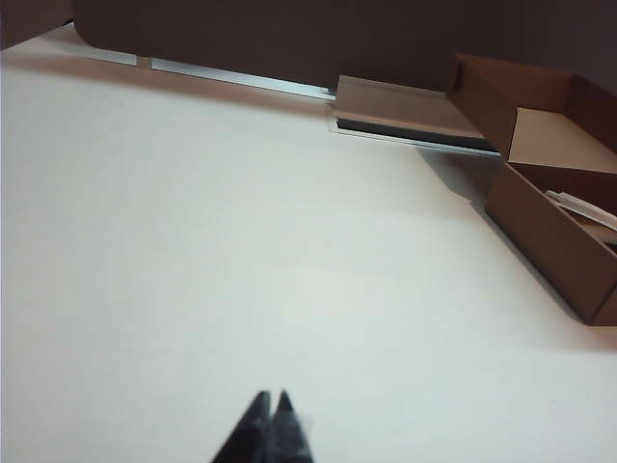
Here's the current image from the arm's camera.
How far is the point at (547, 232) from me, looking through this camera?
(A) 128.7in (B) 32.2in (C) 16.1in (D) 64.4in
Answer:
C
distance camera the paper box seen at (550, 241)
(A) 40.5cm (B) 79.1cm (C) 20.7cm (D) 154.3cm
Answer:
A
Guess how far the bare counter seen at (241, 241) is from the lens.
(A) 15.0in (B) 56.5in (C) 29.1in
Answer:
A
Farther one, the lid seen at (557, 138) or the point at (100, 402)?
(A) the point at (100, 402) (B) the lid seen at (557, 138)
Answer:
B
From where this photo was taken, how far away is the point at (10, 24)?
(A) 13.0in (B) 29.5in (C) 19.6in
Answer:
B
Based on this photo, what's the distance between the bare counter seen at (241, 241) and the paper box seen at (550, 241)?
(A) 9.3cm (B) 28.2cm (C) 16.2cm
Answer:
B
